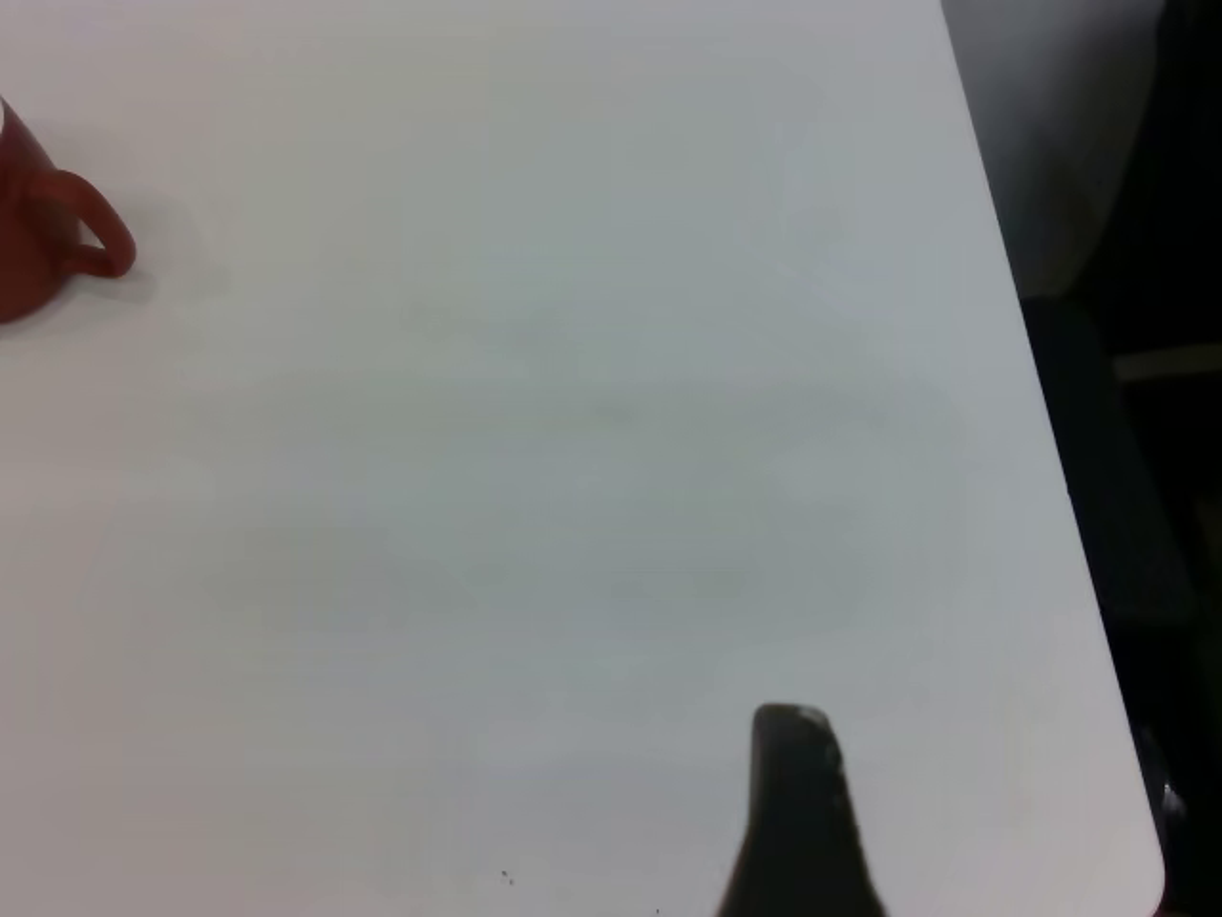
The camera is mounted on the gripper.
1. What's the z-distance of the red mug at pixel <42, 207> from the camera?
521 millimeters
